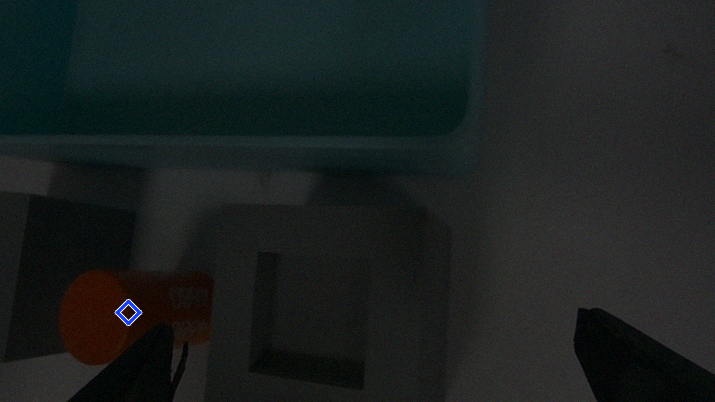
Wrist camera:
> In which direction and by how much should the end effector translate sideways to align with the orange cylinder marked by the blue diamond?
left 9.6 cm
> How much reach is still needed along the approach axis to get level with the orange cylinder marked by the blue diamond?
10.3 cm
